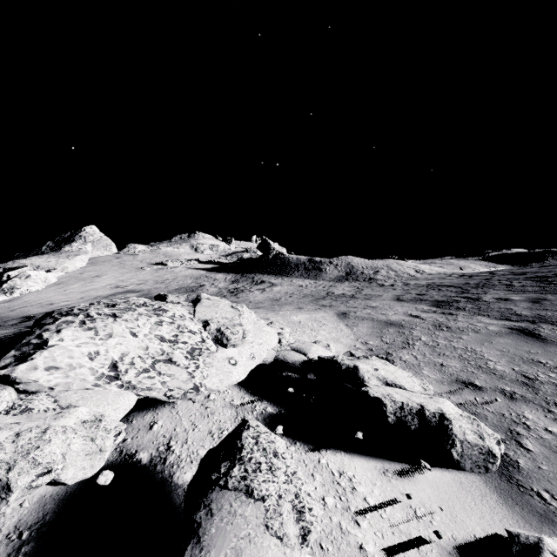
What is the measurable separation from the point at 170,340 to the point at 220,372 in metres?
0.55

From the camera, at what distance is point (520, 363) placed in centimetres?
429

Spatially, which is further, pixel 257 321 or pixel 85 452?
pixel 257 321

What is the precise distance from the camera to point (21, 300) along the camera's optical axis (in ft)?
66.0

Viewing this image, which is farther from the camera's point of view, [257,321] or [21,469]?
[257,321]

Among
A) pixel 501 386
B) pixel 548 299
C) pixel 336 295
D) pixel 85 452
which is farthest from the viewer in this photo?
pixel 336 295

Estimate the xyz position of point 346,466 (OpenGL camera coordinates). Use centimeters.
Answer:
(55, -152, -225)

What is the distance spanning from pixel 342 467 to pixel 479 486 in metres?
1.12

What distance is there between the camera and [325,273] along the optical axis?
27.8 metres

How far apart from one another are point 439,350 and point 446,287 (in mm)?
10489

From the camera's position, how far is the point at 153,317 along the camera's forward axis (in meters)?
2.68

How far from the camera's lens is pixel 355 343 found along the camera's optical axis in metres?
5.71

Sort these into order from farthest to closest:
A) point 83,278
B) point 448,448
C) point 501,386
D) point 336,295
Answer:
point 83,278
point 336,295
point 501,386
point 448,448

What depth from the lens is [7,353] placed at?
5.86 ft

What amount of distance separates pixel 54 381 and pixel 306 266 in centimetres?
2987

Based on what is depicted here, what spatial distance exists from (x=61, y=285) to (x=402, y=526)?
101ft

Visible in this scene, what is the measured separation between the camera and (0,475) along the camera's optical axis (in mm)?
1211

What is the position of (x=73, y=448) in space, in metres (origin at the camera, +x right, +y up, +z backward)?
(-1.05, -0.87, -1.43)

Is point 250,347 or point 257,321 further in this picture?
point 257,321

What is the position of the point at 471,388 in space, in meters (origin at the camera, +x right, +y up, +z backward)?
(2.52, -1.44, -3.64)

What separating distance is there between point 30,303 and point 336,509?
24.8m

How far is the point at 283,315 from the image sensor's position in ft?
25.1

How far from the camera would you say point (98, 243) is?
4612cm
